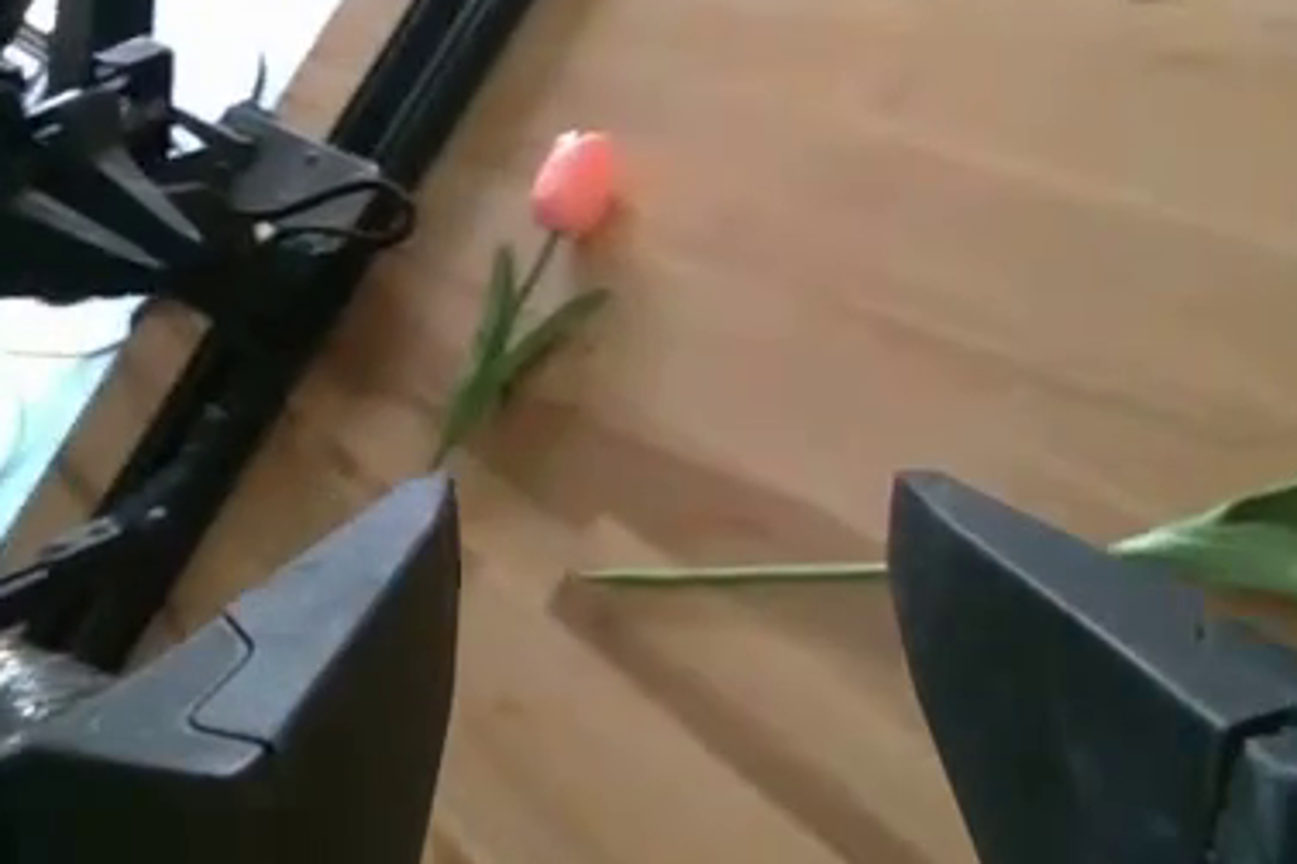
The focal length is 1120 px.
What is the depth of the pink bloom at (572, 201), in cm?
49.2
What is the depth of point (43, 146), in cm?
40.9
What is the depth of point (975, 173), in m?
0.401
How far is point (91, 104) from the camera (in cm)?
41.5
